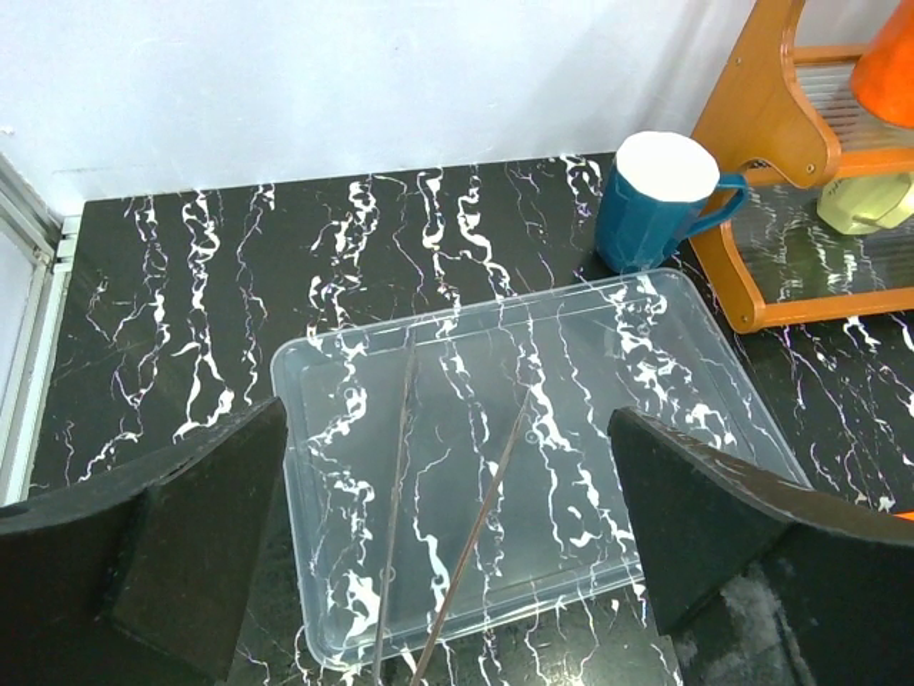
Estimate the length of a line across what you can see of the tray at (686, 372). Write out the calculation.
Actual size: about 25.3 cm
Edge pixels: (505, 300), (566, 604)
Size in pixels = sqrt((566 - 505)^2 + (604 - 300)^2) = 310 px
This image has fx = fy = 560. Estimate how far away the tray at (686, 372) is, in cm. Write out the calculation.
Distance = focal length * actual size / size in pixels = 560 * 25.3 / 310 = 45.7 cm
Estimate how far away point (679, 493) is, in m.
0.10
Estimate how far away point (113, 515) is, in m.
0.07
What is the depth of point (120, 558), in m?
0.08
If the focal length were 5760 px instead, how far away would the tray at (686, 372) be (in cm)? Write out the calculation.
Distance = focal length * actual size / size in pixels = 5760 * 25.3 / 310 = 470.1 cm
